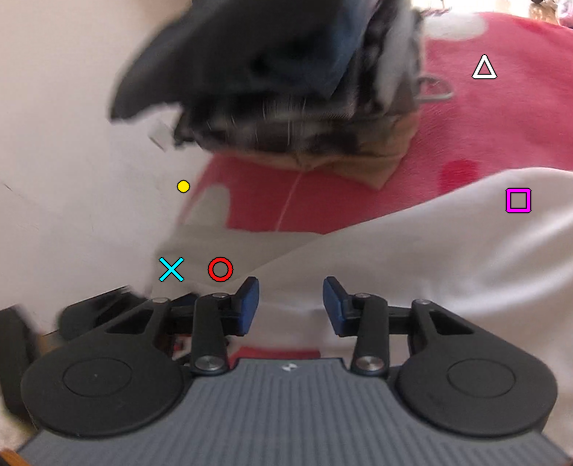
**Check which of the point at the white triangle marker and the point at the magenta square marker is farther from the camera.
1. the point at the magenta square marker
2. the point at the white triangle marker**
2

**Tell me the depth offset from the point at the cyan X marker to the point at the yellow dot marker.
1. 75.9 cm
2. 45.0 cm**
1

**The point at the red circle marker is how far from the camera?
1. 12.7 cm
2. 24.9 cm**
2

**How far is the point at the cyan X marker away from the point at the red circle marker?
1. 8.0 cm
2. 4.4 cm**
1

